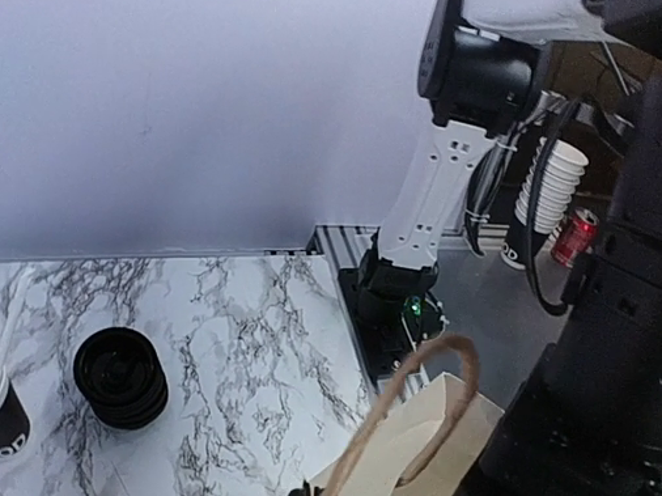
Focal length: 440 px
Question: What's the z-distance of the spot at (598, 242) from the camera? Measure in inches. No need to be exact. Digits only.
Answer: 5

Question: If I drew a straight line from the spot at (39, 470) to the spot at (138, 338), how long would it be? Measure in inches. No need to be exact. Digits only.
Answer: 7

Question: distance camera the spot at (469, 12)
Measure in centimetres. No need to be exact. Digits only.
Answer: 27

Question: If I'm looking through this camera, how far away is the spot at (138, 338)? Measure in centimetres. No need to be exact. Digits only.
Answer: 42

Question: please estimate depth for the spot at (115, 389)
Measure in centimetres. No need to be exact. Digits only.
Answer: 39

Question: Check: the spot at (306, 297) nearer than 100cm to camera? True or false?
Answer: true

